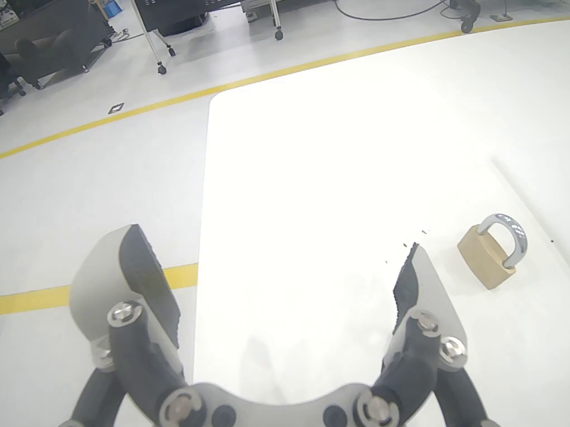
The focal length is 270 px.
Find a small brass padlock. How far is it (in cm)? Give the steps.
Location: (485, 263)
Opposite edges: (478, 224), (514, 272)
Span in pixels = √((514 − 478)² + (272 − 224)²) = 60 px
Physical span ≈ 4.7 cm
Depth = focal length × physical span ÷ span in pixels = 270 × 4.7 ÷ 60 = 21.1 cm
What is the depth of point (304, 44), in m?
2.12
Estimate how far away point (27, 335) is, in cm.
111.1
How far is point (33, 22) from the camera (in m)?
2.56
